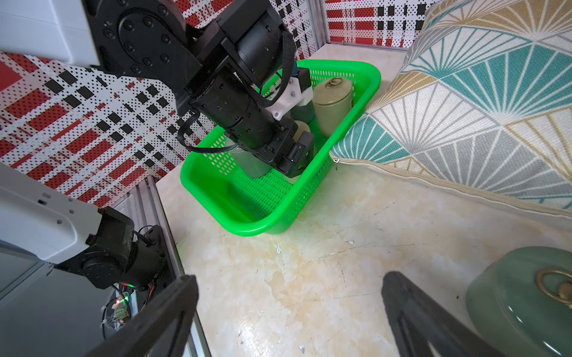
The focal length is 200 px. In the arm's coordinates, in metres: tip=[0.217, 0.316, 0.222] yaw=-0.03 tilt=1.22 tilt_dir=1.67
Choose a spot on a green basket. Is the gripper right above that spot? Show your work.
Green basket: at (255, 206)
Where the gripper would land: (342, 338)
Offset right in the image ≈ -0.136 m
Offset up in the image ≈ 0.200 m
Image right, in the arm's axes = (cos(yaw), sin(yaw)) = (cos(-0.03), sin(-0.03)) = (1.000, -0.030)
Image up, in the arm's axes = (-sin(yaw), cos(yaw)) = (0.030, 1.000)
Move = offset right · image right + offset up · image up = -0.136 · (1.000, -0.030) + 0.200 · (0.030, 1.000) = (-0.130, 0.204) m
New position = tip + move = (0.217, 0.316) + (-0.130, 0.204) = (0.087, 0.520) m
Distance to move = √((-0.130)² + 0.204²) = 0.242 m
Lined up (within 0.02 m)? 0.242 ≥ 0.02, so no
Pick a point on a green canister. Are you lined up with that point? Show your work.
Green canister: at (332, 101)
Where the gripper would land: (342, 338)
Offset right in the image ≈ 0.051 m (measured parallel to the ground, though from here the point appears left of the landing spot)
Offset up in the image ≈ 0.314 m
Image right, in the arm's axes = (cos(yaw), sin(yaw)) = (cos(-0.03), sin(-0.03)) = (1.000, -0.030)
Image up, in the arm's axes = (-sin(yaw), cos(yaw)) = (0.030, 1.000)
Move = offset right · image right + offset up · image up = 0.051 · (1.000, -0.030) + 0.314 · (0.030, 1.000) = (0.060, 0.312) m
New position = tip + move = (0.217, 0.316) + (0.060, 0.312) = (0.277, 0.628) m
Distance to move = √(0.060² + 0.312²) = 0.318 m
Lined up (within 0.02 m)? 0.318 ≥ 0.02, so no
